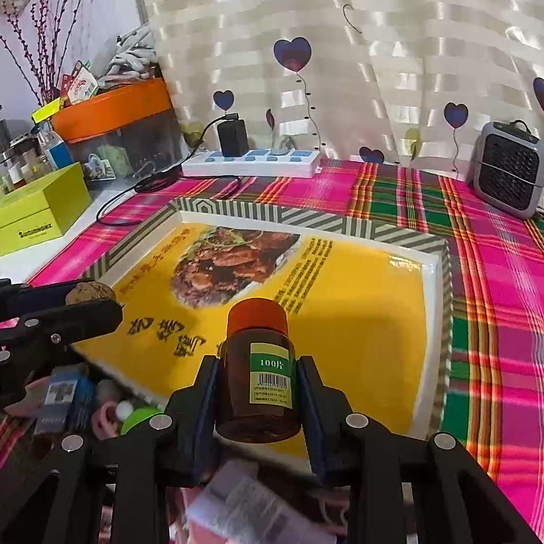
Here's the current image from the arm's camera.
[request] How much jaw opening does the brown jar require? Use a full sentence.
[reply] The span of the brown jar from edge to edge is 2.6 cm.
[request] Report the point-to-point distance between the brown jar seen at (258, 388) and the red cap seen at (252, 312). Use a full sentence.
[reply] Taking depth into account, the brown jar seen at (258, 388) and the red cap seen at (252, 312) are 3.7 cm apart.
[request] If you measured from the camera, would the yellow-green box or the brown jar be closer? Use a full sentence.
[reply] Of the yellow-green box and the brown jar, the one in front from the camera's view is the brown jar.
